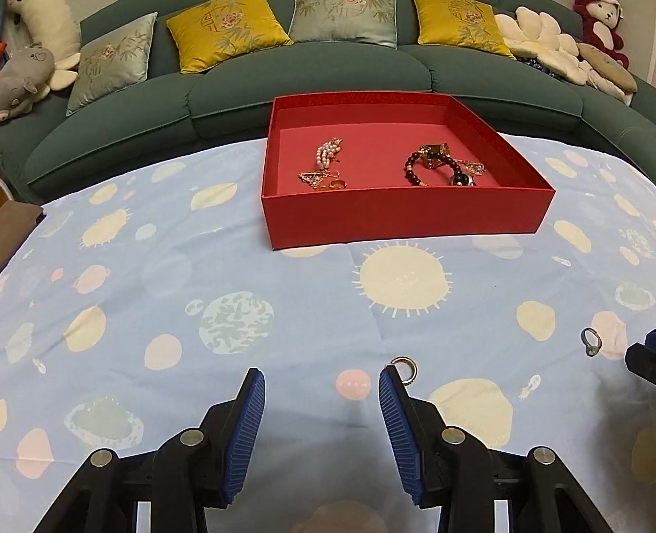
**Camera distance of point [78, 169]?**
I'd say 0.757 m.

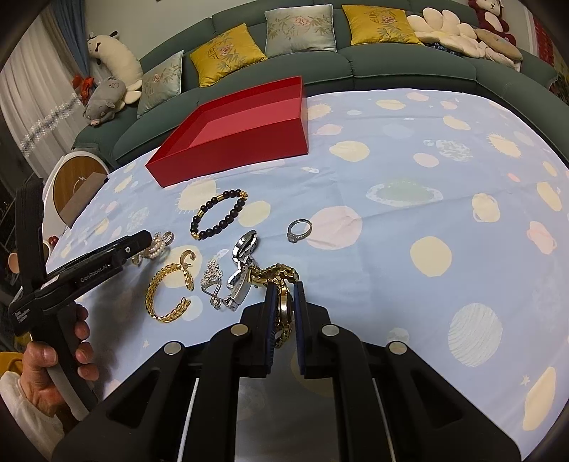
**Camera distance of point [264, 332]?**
I'd say 0.077 m.

